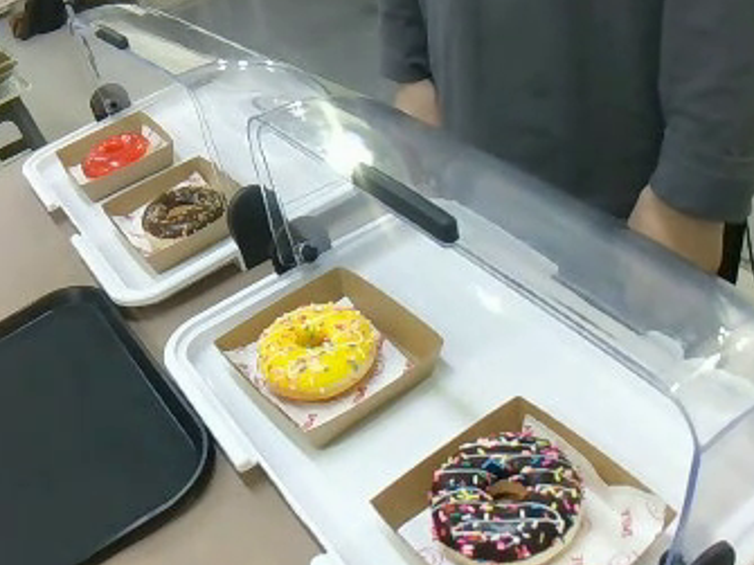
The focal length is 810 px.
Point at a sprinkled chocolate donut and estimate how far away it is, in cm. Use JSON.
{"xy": [509, 491], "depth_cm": 45.9}
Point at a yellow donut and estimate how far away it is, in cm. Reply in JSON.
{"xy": [318, 347], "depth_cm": 60.4}
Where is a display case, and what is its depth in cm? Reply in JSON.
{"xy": [689, 359], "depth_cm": 32.5}
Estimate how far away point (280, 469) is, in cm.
55.6
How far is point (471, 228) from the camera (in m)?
0.411
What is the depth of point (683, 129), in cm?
54.0
